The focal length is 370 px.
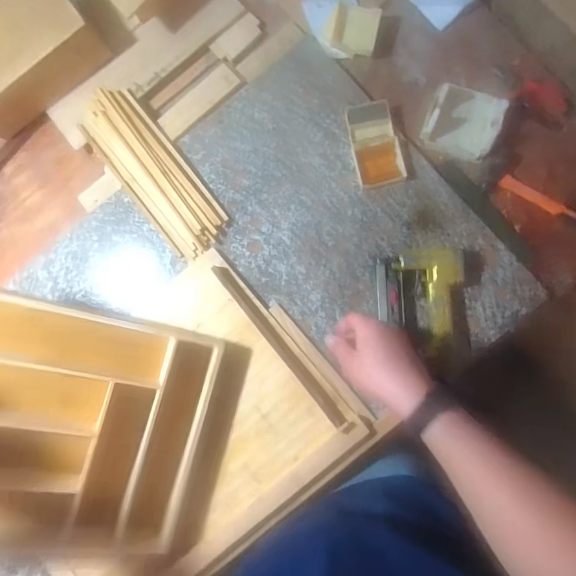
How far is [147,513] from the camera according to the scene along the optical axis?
0.543m

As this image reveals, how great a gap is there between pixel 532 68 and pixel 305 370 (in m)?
0.630

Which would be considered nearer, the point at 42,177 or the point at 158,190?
the point at 158,190

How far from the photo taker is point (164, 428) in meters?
0.550

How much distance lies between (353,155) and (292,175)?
10.8cm

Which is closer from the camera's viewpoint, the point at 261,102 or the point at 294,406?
the point at 294,406

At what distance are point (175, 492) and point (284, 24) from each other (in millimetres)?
811

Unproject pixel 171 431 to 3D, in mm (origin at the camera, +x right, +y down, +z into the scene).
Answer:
(-174, 215, 554)

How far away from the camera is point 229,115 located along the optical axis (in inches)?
25.58

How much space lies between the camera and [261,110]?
2.125ft

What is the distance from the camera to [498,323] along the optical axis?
589 millimetres

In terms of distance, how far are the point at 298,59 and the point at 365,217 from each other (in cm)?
31.0

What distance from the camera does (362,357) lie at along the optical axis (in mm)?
441

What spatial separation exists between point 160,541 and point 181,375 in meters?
0.246

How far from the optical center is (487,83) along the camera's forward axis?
0.627 m

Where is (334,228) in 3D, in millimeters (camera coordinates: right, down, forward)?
(79, -101, 621)

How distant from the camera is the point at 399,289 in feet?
1.901

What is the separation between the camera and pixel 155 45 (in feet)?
2.175

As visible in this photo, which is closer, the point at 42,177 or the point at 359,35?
the point at 359,35

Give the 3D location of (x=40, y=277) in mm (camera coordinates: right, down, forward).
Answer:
(-435, -19, 649)

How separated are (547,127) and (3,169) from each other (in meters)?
0.974
